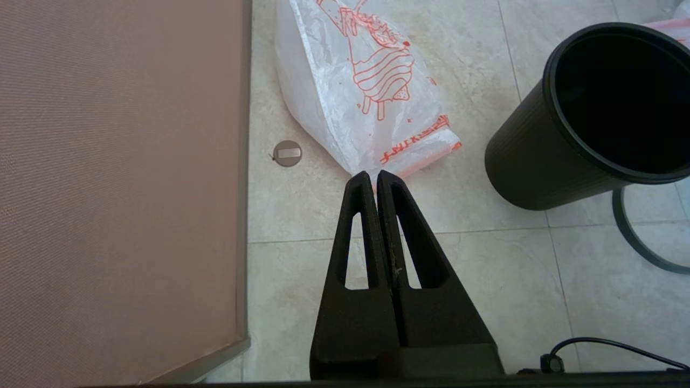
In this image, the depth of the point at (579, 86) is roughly 63.2 cm.
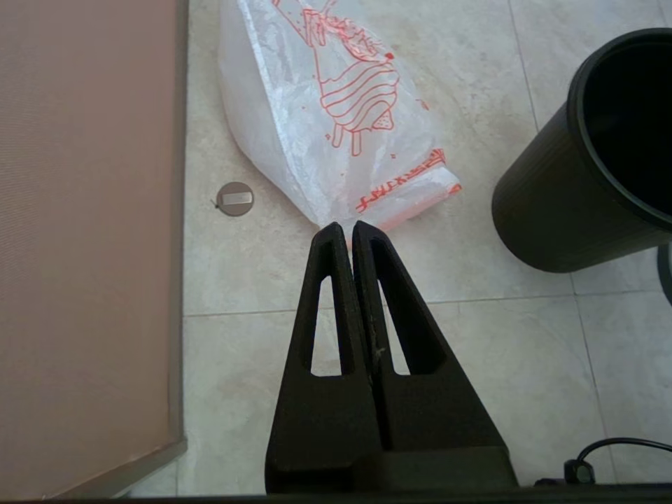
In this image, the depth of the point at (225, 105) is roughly 72.7 cm.
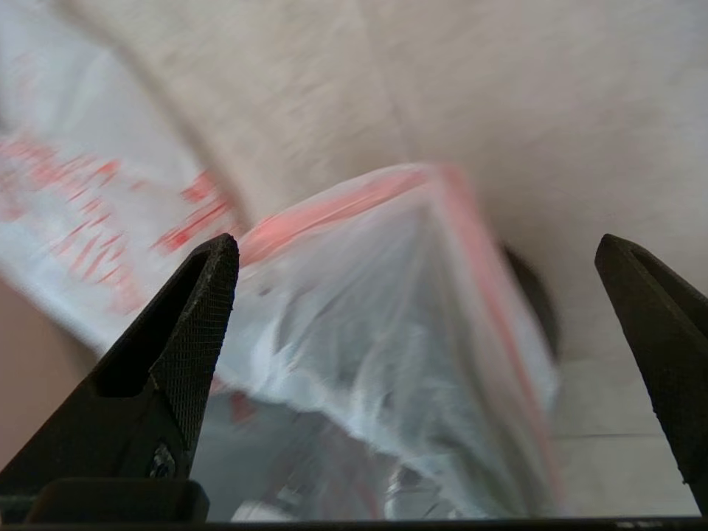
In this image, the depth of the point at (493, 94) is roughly 35.8 cm.
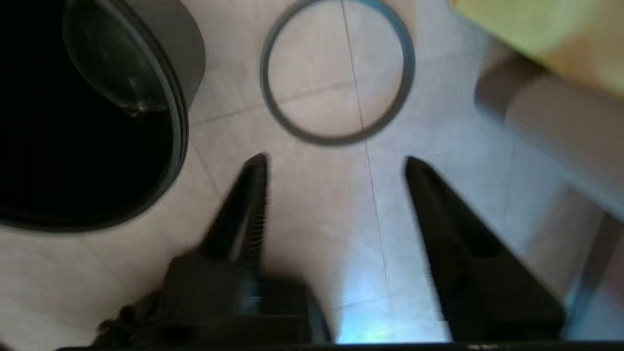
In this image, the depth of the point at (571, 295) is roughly 94.0 cm.
